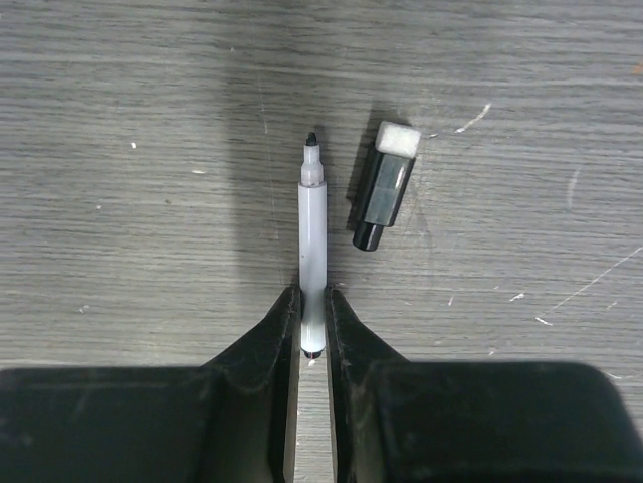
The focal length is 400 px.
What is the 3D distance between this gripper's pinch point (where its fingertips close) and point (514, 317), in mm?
83

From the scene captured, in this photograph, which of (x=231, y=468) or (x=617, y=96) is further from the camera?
(x=617, y=96)

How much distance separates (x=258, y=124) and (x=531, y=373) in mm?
107

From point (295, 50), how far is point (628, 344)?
176mm

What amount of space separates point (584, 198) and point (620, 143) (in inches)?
0.77

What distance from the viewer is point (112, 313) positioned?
0.155 meters

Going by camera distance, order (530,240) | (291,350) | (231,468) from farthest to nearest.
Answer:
(530,240), (291,350), (231,468)

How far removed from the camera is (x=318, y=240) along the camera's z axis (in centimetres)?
13.3

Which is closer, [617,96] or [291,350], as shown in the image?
[291,350]

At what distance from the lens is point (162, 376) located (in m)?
0.034

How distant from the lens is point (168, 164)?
127 mm

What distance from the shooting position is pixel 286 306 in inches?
4.70

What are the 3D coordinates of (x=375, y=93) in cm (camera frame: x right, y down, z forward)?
(1.8, -4.5, 11.7)

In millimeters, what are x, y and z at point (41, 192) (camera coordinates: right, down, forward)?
(-92, -18, 131)

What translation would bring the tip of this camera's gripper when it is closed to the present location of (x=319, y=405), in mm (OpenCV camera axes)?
(4, 55, 30)

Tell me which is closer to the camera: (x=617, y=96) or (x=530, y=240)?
(x=617, y=96)

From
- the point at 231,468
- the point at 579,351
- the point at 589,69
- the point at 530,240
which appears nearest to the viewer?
the point at 231,468

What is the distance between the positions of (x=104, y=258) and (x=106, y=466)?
0.130 m

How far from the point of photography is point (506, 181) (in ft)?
0.428

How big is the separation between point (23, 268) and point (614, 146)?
209 millimetres

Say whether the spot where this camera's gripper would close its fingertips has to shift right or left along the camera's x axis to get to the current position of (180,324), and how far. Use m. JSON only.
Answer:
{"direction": "left", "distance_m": 0.052}

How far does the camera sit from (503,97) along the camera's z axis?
0.387 ft

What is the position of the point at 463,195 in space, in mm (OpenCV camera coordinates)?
(50, -17, 133)

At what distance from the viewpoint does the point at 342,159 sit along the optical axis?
126 mm

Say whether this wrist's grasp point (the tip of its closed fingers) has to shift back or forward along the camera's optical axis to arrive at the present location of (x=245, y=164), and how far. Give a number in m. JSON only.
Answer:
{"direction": "back", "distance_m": 0.022}

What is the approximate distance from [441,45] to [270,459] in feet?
0.367

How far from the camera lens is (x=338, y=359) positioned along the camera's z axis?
8.0 centimetres
